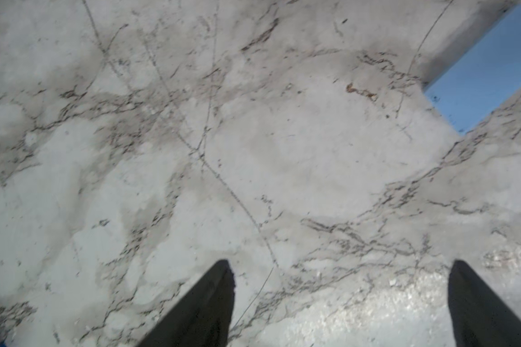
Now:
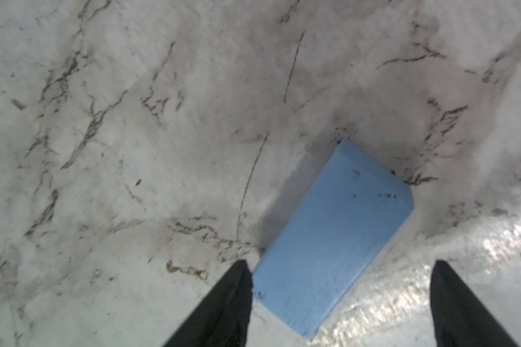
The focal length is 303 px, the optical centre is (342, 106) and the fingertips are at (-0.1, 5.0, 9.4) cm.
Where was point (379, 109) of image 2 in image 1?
out of view
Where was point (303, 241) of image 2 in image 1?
[473, 68]
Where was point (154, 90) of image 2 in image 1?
out of view
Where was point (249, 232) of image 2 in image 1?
[419, 69]
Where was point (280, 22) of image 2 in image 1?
out of view
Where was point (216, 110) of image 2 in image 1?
out of view
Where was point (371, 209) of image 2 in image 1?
out of view
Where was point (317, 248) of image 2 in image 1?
[486, 69]
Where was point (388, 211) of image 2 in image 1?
out of view
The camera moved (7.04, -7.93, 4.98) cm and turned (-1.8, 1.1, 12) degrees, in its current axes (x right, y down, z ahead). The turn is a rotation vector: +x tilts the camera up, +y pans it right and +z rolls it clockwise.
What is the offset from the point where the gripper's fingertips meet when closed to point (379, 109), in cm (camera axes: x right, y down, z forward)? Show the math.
Same point in image 1: out of view, so can't triangulate
Estimated depth: about 10.3 cm
Right of the camera = (x - centre x) * depth / focal length = (379 - 342) * 10.3 / 303 = 1.3 cm
Down from the camera = (y - centre y) * depth / focal length = (109 - 106) * 10.3 / 303 = 0.1 cm
From the fingertips = (right, down, depth) - fingertips = (1.3, 0.1, 10.3) - (-0.1, 5.0, 9.4) = (1.4, -4.9, 0.9) cm
Between the fingers? no
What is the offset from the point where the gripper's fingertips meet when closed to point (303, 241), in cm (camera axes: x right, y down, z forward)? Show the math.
Same point in image 1: (473, 68)
Lens distortion: small
Without the rotation = (473, 68) rotated by (1.8, -1.1, -12) degrees = (455, 33)
Shift in y = 33 - 241 = -208 px
Pixels from centre = 33 - 106 = -73 px
Depth = (focal length * move down - pixels from centre * move ahead) / shift = (303 * (-7.93) - (-73) * 4.98) / (-208) = (-2402.79 - (-363.54)) / (-208) = -2039.25 / (-208) = 9.8 cm
Right of the camera: about -1.3 cm
Down from the camera: about 4.1 cm
From the fingertips = (right, down, depth) - fingertips = (-1.3, 4.1, 9.8) - (-0.1, 5.0, 9.4) = (-1.2, -0.9, 0.4) cm
Between the fingers? maybe
